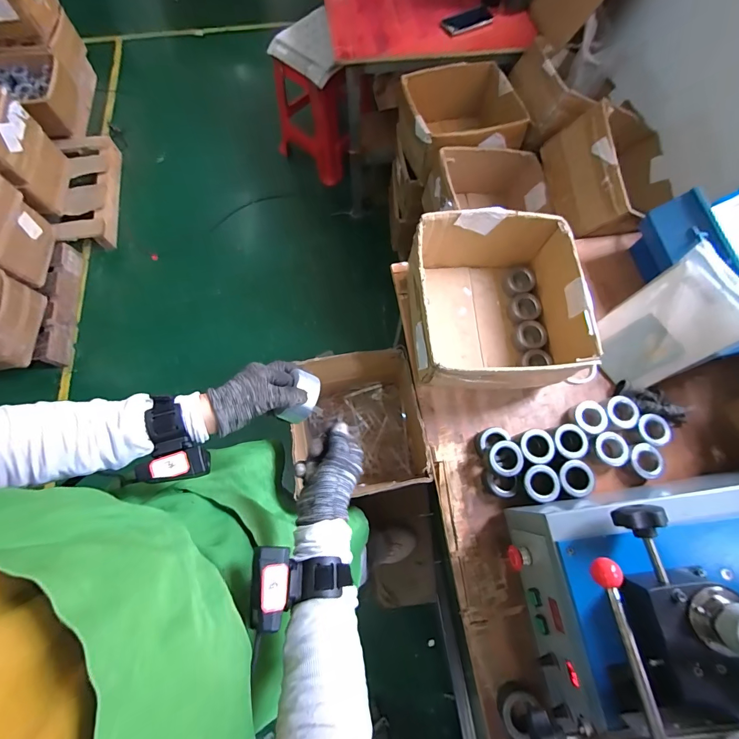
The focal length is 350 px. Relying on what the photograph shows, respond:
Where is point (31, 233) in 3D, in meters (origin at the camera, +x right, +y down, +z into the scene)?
(-1.278, -0.514, 1.319)

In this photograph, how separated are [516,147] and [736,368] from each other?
82.0 cm

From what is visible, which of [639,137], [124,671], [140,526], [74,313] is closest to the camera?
[124,671]

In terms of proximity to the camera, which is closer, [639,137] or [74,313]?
[639,137]

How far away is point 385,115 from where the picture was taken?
4.700ft

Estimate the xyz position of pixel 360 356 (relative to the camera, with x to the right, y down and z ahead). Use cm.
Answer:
(-2.2, -3.2, 82.7)

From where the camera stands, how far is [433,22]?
1114 millimetres

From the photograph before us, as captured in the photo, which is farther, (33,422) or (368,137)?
(368,137)

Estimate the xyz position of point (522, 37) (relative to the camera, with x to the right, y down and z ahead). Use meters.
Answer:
(0.498, -1.082, 1.136)

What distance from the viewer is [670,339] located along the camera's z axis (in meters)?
0.715

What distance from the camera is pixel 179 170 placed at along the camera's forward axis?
5.582ft

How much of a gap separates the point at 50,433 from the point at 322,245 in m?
1.508

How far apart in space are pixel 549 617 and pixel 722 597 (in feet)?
0.770

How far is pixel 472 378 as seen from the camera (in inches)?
25.46

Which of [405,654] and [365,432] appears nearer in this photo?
[365,432]

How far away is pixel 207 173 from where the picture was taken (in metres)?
1.718

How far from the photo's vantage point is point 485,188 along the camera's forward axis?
44.17 inches

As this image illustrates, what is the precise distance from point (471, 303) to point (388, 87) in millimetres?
1681

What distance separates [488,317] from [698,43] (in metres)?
1.078

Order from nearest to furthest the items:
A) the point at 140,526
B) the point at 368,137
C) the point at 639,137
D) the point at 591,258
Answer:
1. the point at 140,526
2. the point at 591,258
3. the point at 639,137
4. the point at 368,137

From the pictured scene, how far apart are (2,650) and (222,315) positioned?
1593 millimetres

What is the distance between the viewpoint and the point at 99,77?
1771 mm

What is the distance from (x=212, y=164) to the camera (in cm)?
172.7
